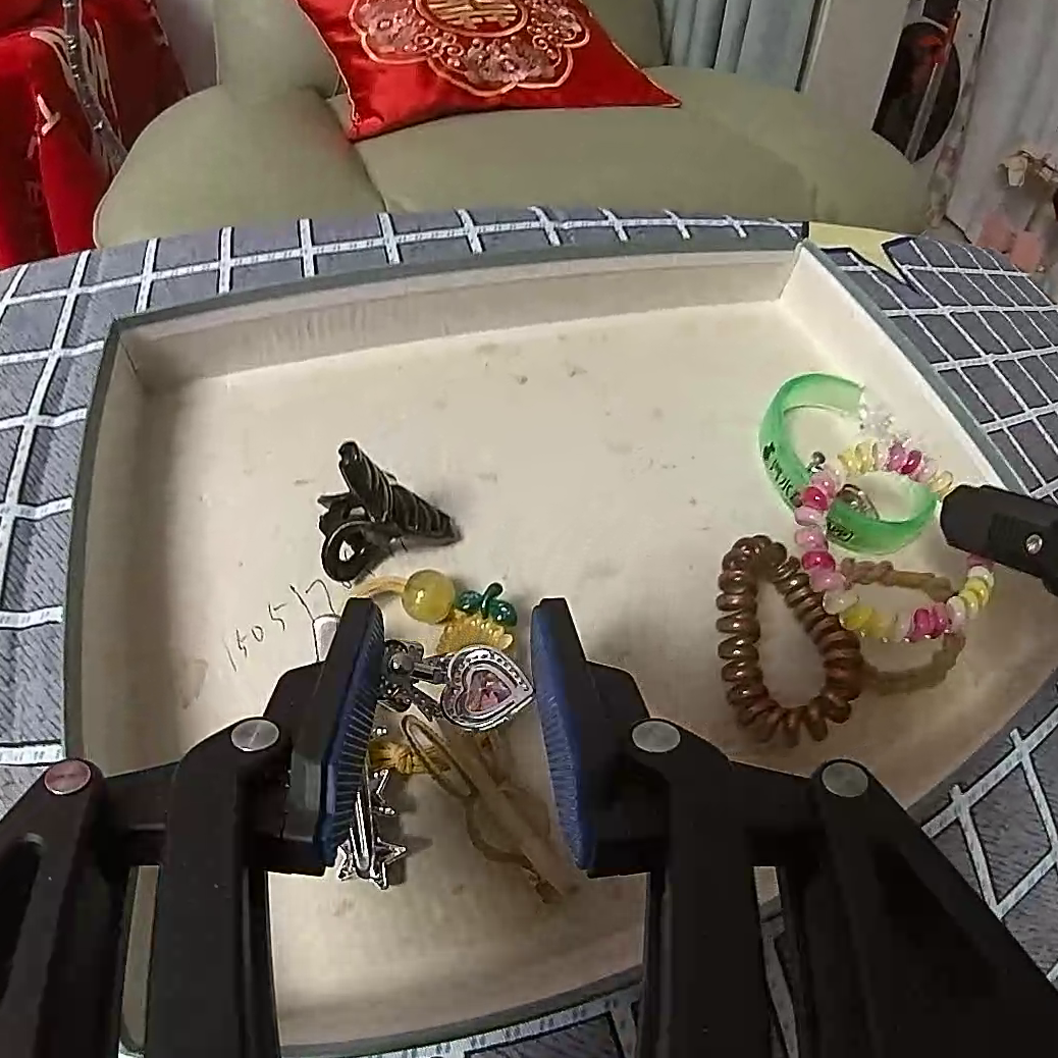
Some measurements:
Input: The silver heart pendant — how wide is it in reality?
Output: 0.020 meters
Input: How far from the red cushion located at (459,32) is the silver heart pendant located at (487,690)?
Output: 0.752 meters
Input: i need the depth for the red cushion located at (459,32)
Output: 0.634 meters
